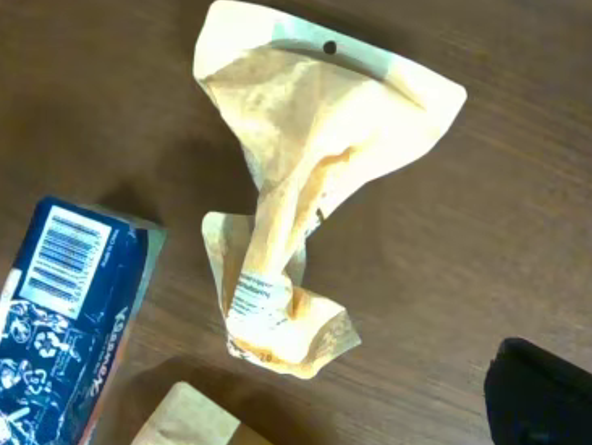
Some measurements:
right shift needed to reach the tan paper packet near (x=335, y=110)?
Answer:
yes
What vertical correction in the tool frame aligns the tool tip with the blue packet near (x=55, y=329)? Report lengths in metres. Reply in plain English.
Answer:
In gripper coordinates, the vertical correction needed to align with the blue packet near (x=55, y=329) is 0.094 metres down.
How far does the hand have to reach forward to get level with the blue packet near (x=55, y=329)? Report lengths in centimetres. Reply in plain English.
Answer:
Along the tool axis, the blue packet near (x=55, y=329) sits beyond the tool tip by 11.8 centimetres.
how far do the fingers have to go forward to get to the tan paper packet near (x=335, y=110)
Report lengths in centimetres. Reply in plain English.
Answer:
Measured along the approach axis, the fingertips are short of the tan paper packet near (x=335, y=110) by 18.8 centimetres.
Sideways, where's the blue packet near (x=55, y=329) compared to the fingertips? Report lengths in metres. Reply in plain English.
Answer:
The sideways correction needed to align the end effector with the blue packet near (x=55, y=329) is 0.082 metres to the left.
